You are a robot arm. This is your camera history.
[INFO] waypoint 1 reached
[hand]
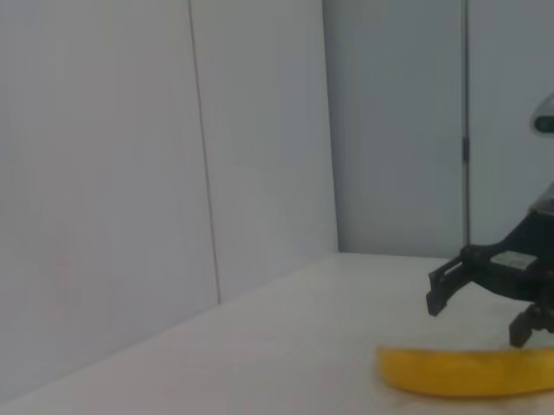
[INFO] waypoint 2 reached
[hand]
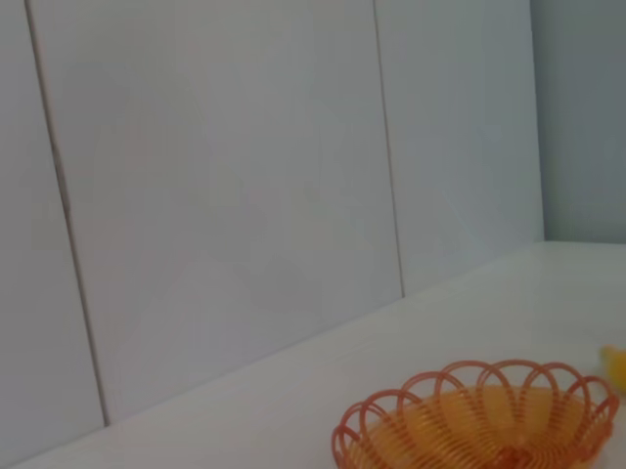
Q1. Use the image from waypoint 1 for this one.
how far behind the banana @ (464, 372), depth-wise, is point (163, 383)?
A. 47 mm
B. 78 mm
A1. B

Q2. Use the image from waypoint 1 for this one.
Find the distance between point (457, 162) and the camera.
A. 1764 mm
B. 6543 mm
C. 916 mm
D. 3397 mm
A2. C

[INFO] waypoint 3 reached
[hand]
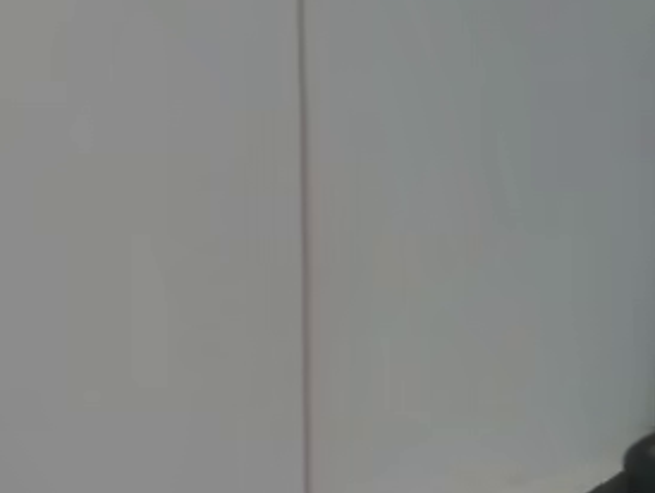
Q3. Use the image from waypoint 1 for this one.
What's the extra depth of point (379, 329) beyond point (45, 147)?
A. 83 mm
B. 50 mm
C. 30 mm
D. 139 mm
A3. A

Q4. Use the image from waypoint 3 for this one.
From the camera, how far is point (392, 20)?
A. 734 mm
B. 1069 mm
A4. A

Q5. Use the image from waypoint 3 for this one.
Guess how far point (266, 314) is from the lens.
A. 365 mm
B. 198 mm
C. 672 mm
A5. C

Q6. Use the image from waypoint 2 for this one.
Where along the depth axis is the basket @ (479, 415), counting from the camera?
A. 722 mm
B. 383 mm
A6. B

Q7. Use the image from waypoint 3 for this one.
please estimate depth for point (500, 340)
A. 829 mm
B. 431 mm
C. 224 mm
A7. A

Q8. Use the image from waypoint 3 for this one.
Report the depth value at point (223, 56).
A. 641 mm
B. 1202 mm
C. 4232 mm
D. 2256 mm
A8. A

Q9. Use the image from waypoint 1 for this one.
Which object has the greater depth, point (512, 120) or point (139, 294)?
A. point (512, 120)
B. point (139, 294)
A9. A

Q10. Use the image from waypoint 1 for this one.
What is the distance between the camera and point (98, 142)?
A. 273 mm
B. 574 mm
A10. B

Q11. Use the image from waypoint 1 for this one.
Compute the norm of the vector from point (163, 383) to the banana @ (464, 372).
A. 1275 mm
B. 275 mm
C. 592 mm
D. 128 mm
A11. B

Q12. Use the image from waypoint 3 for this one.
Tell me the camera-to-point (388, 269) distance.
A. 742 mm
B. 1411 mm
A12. A

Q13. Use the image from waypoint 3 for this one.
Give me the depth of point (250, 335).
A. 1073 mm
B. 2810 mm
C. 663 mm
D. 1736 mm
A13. C

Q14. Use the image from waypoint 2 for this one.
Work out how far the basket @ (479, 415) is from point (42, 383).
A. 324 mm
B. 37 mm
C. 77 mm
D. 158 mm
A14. A

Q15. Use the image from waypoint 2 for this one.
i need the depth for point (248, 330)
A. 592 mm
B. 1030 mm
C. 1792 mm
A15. A

